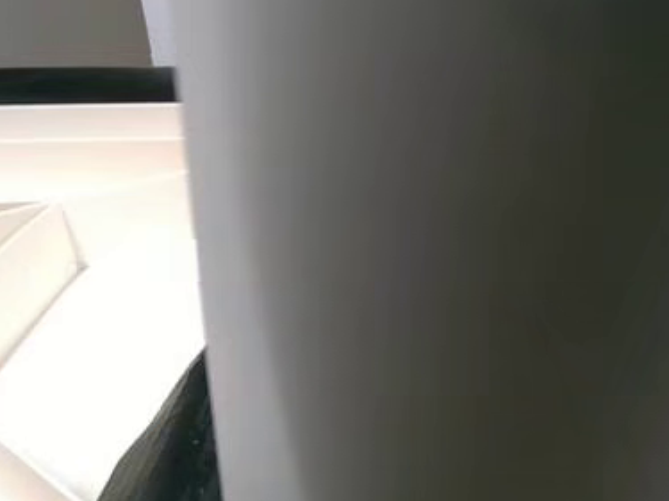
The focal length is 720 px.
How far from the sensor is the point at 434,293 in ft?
0.178

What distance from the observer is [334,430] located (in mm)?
61

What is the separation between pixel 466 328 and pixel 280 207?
0.058ft

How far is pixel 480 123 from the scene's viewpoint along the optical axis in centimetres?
5.0

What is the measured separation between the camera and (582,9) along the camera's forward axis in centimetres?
4.6

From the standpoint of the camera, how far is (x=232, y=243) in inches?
2.52

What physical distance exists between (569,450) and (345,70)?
0.112 feet

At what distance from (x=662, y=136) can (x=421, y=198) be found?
0.017 meters

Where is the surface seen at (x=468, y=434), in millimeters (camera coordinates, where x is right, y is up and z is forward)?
(11, -15, 57)

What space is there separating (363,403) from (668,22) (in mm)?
36

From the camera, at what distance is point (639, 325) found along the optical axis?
5.2 centimetres

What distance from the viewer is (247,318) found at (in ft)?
0.214

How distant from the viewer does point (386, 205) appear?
54 mm

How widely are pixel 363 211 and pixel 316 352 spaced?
0.013 m

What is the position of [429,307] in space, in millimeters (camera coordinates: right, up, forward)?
(7, -4, 55)

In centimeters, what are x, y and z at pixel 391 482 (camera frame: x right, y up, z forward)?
(0.5, -1.9, 6.0)

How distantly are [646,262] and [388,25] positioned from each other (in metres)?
0.025

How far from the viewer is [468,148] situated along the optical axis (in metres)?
0.050
